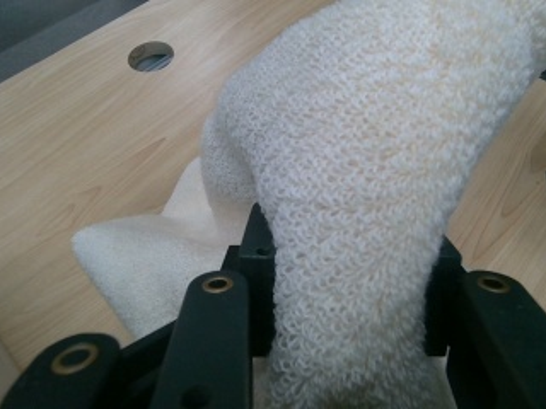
Where along the depth axis is the towel located at (376, 145), counting from the camera, in cm?
7.3cm.
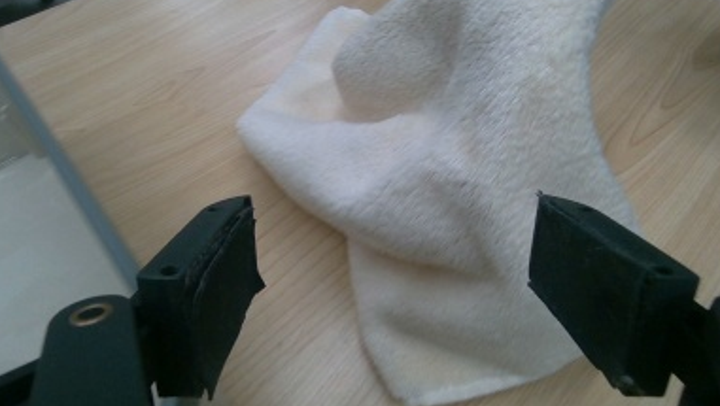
Where along the depth axis is the white towel located at (462, 161), counting from the camera, in cm?
16.3cm.
